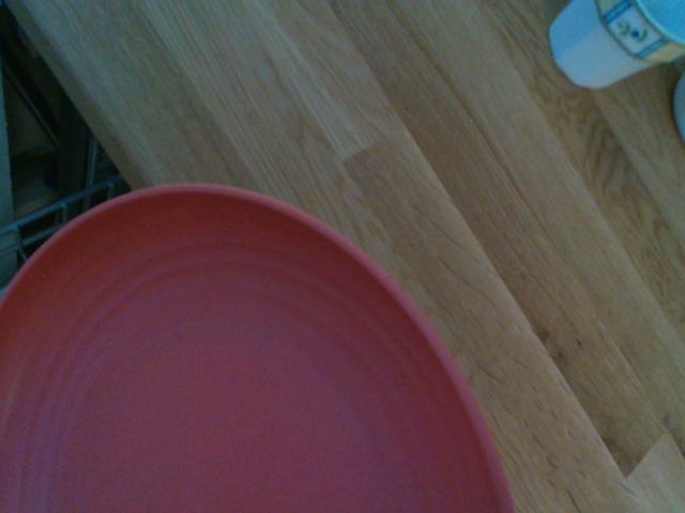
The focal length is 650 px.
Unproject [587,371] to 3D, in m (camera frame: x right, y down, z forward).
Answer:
(0.149, 0.074, 0.401)

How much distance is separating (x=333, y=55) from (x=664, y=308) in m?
0.28

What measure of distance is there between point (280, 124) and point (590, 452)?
0.862 feet

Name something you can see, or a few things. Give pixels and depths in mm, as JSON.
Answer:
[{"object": "worktop", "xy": [428, 214], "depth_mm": 374}, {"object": "patterned cup", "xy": [610, 44], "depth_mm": 409}]

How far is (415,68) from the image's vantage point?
1.295 ft

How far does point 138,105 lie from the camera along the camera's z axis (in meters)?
0.31

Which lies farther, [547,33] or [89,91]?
[547,33]

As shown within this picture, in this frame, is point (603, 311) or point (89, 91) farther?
point (603, 311)

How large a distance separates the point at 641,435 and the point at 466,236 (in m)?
0.17

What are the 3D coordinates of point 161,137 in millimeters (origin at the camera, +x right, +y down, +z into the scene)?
(-88, -55, 314)

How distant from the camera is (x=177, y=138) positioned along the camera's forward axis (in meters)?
0.32

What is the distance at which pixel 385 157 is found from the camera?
1.212 ft

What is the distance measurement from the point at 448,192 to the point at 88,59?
205 millimetres

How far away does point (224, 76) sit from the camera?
13.26 inches

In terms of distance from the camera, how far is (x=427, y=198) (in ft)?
1.24

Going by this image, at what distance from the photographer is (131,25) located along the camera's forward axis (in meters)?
0.32

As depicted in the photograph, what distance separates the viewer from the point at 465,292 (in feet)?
1.22
